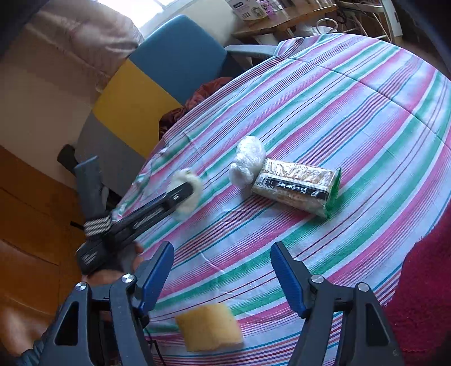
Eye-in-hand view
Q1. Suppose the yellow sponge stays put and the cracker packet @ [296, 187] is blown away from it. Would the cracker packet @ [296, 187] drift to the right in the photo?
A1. yes

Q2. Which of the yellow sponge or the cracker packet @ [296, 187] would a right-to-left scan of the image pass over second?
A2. the yellow sponge

